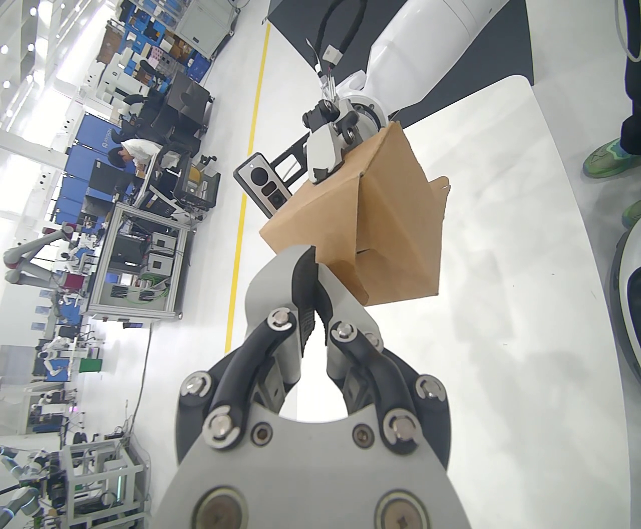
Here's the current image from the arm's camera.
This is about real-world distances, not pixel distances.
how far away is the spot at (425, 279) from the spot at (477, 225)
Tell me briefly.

Roughly 0.385 m in a straight line.

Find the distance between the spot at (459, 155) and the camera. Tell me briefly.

0.473 m from the camera.

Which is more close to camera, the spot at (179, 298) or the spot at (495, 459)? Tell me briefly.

Should be the spot at (495, 459).

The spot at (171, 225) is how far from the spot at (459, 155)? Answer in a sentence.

That's roughly 3.200 m.

